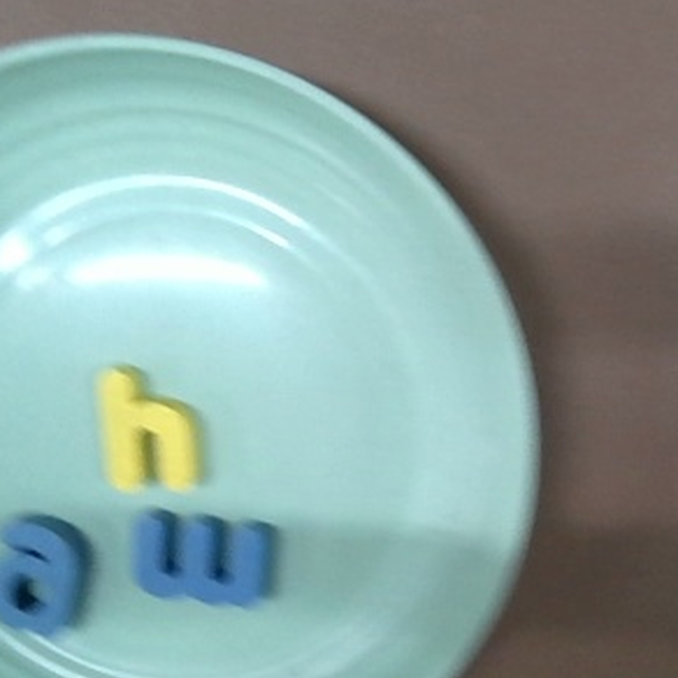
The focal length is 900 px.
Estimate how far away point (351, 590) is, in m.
0.255
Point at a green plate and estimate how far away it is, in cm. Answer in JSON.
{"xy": [75, 210], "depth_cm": 23.6}
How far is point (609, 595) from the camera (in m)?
0.261
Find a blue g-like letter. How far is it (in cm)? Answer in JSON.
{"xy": [38, 576], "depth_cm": 25.2}
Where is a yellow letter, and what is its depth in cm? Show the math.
Location: (147, 430)
Opposite edges: (103, 428), (196, 428)
Size in the image = 196 - 103 = 93 px
Real size ≈ 2.5 cm
Depth = focal length × real size / size in the image = 900 × 2.5 / 93 = 24.2 cm
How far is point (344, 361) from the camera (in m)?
0.243
